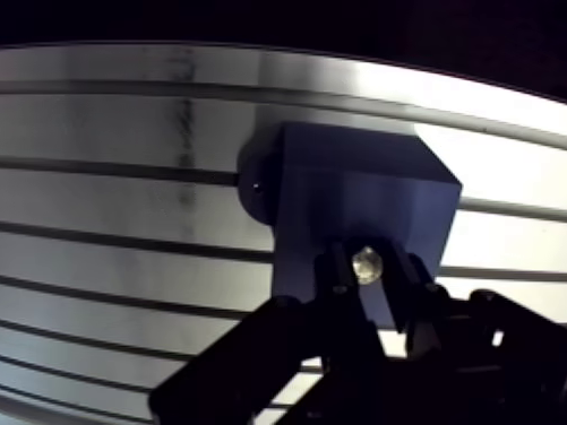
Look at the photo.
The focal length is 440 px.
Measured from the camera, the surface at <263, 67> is 216 mm away.
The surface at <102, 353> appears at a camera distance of 316 mm.
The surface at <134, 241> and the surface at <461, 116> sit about 216 mm from each other.
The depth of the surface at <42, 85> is 225 mm.
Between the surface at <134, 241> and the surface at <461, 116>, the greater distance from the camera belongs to the surface at <134, 241>.
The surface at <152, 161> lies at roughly 240 mm from the camera.
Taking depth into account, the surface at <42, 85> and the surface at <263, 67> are 135 mm apart.
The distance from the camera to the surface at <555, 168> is 236 mm.
